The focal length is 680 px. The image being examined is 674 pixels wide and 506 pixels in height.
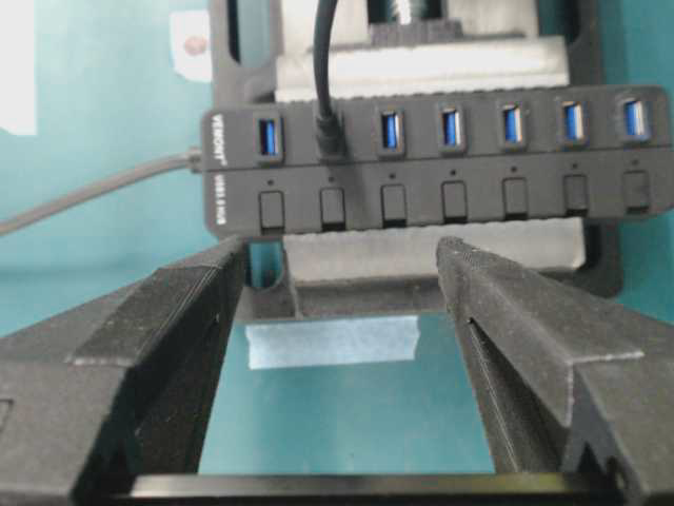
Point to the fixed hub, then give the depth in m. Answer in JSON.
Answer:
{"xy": [442, 158], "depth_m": 0.232}

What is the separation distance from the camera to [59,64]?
0.30m

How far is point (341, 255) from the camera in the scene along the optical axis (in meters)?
0.23

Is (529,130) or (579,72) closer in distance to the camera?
(529,130)

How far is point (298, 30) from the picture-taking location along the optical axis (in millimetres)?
264

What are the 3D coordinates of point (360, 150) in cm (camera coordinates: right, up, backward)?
(0.9, 3.8, -23.3)

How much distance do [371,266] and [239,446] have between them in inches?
4.08

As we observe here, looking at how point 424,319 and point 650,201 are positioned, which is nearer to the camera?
point 650,201

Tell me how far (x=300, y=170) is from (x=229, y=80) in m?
0.07

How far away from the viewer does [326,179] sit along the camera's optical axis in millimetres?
232

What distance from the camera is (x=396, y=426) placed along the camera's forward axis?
281 mm

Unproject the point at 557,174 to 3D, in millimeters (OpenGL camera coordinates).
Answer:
(76, 30, -232)

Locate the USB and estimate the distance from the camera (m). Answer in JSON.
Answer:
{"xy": [329, 131], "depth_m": 0.210}

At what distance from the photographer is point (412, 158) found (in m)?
0.23

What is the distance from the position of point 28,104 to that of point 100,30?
0.04 m

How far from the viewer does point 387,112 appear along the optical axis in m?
0.23

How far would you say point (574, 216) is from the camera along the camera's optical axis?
0.770 ft

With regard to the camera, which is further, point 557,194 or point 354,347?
point 354,347

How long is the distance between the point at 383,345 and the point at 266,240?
74 mm
